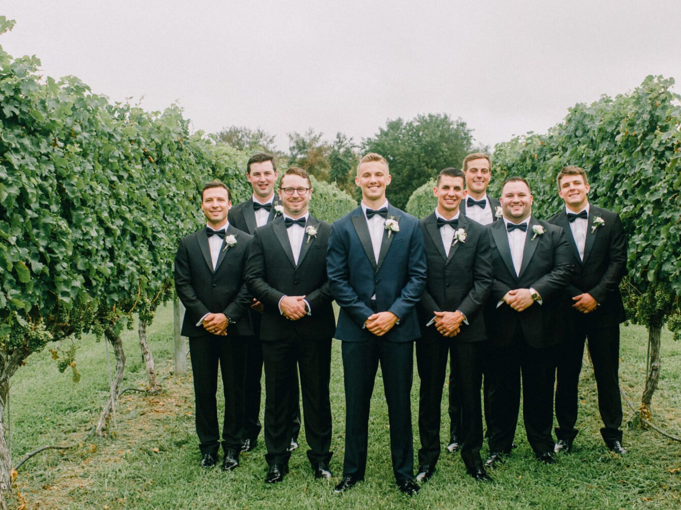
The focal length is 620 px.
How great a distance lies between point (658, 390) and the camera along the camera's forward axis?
7515mm

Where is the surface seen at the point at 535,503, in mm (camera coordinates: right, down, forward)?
(1463, 1856, 4601)

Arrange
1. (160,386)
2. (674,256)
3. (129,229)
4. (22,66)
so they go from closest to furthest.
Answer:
(22,66) → (674,256) → (129,229) → (160,386)

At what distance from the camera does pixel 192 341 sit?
5637 millimetres

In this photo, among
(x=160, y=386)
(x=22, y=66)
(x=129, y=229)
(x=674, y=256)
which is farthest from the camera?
(x=160, y=386)

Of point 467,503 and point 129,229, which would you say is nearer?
point 467,503

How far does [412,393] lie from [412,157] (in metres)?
53.5

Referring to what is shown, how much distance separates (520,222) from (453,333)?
4.24 ft

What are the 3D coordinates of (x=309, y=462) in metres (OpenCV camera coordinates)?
(-0.26, 1.82, 5.49)

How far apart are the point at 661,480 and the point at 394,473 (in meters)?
2.17

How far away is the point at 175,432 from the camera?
21.8ft

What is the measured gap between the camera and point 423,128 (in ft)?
208

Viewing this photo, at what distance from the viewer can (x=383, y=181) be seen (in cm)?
483

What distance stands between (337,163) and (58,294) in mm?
61778

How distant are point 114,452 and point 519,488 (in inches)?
148

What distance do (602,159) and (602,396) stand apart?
103 inches

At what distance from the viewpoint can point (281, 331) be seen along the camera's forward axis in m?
5.10

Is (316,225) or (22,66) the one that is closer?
(22,66)

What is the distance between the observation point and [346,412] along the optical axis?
201 inches

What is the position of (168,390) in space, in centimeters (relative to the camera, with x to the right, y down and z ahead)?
(-227, 180, 842)

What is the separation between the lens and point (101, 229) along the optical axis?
5698mm

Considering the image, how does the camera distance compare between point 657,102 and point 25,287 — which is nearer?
point 25,287

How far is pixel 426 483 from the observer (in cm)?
496
